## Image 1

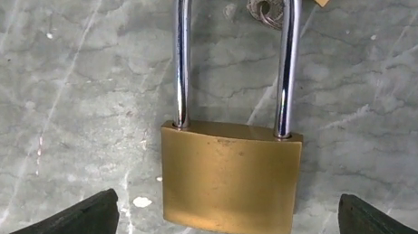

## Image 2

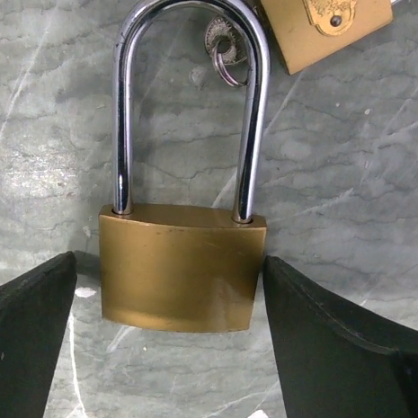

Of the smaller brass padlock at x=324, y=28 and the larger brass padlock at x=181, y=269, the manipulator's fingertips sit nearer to the larger brass padlock.
